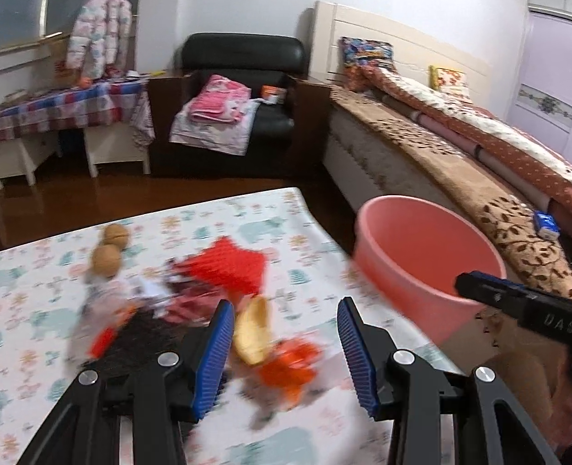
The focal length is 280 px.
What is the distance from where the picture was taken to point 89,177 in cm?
137.5

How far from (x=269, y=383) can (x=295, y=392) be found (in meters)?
0.025

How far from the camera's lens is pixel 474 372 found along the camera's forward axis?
6.3 centimetres

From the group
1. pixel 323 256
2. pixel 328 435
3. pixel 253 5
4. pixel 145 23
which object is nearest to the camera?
pixel 328 435

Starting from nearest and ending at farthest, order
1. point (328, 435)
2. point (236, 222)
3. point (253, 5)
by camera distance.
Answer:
point (328, 435) < point (236, 222) < point (253, 5)

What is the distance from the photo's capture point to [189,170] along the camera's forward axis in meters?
1.405

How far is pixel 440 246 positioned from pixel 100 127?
1.591m

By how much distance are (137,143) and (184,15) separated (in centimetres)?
103.9

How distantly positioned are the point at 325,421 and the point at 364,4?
2300 mm

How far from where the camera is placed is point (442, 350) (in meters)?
0.619

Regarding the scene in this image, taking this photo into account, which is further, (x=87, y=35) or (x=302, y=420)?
(x=87, y=35)

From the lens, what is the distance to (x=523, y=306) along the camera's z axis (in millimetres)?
119

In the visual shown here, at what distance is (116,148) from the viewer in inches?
51.74

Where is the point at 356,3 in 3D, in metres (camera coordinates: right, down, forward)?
(0.508, -1.662, 1.493)

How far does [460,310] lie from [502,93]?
119.67 inches

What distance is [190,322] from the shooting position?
0.208m

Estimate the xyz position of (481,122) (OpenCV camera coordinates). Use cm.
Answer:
(66.6, -37.9, 74.0)

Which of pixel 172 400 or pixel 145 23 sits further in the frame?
pixel 145 23

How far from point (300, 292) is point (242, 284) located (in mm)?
84

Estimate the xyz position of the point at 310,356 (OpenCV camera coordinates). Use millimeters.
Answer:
(18, 89, 188)

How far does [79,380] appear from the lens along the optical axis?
0.058 metres

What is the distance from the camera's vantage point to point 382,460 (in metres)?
0.153

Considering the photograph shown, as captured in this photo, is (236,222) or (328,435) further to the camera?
(236,222)
